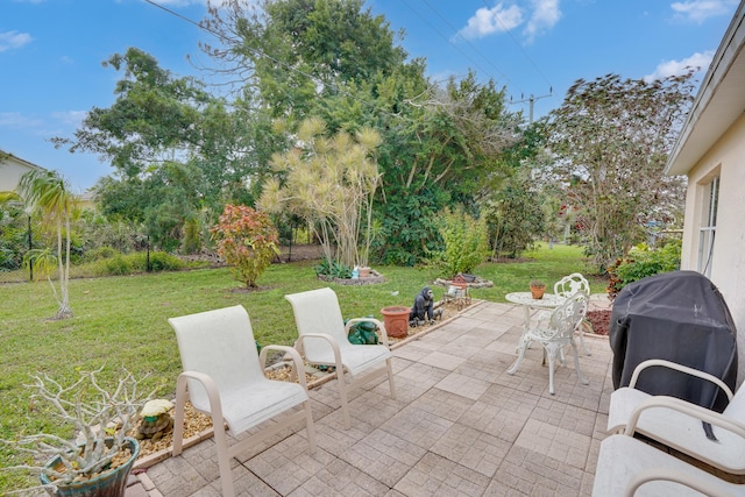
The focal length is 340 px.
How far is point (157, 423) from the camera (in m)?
2.32
